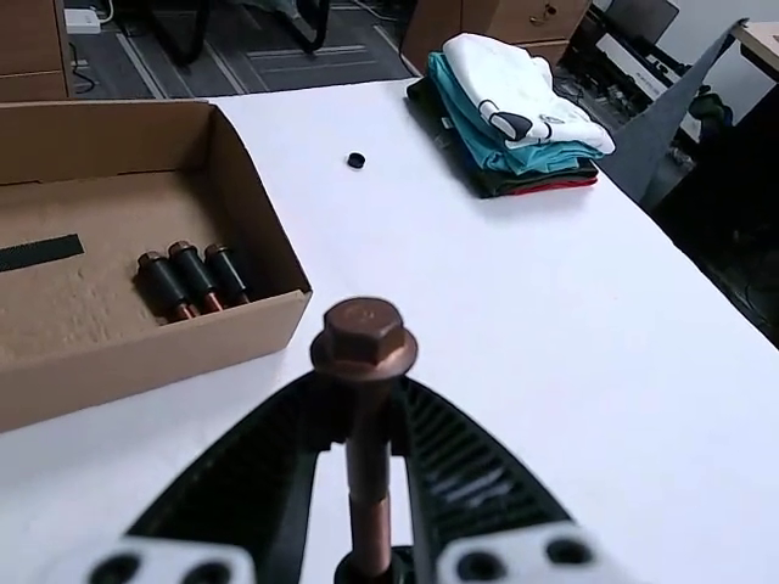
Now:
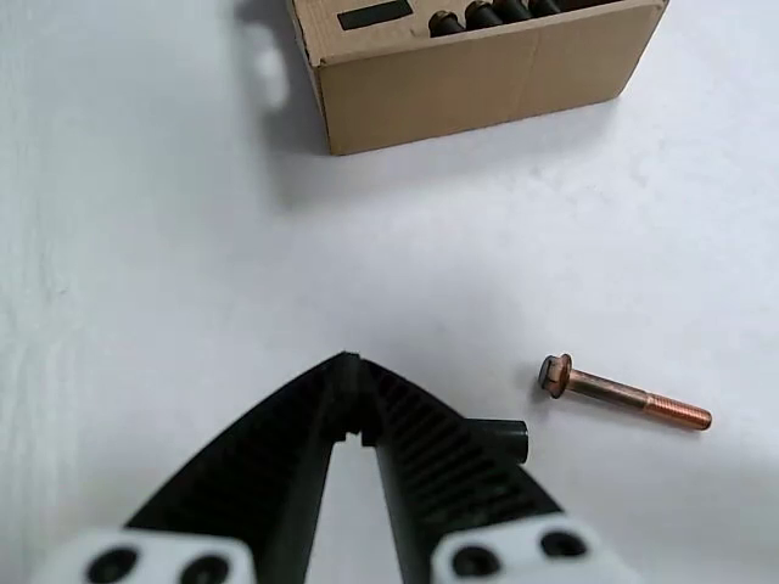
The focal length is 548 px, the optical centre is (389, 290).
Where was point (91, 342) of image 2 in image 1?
out of view
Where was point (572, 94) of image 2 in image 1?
[239, 355]
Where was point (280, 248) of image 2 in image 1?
out of view
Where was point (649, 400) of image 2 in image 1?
out of view
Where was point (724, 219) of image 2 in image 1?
hidden
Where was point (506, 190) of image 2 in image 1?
[171, 463]
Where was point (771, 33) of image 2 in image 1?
[413, 274]
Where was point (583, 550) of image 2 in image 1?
on the gripper
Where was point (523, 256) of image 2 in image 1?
hidden
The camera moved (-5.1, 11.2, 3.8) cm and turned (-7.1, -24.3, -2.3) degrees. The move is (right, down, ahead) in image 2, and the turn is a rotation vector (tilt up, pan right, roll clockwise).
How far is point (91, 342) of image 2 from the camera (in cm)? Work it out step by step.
In image 1: out of view, so can't triangulate
Depth by eye ≈ 26.9 cm
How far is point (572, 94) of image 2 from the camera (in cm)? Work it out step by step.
In image 1: (239, 355)
Lens distortion: small
Corrected for the turn = (239, 355) rotated by (7.1, 24.3, 2.3) degrees = (475, 284)
Shift in y = 284 - 94 = 190 px
Pixels from centre = 284 - 290 = -6 px
Depth = (focal length · move down - pixels from centre · move ahead) / shift = (548 · 11.2 - (-6) · 3.8) / 190 = (6137.6 - (-22.8)) / 190 = 6160.4 / 190 = 32.4 cm
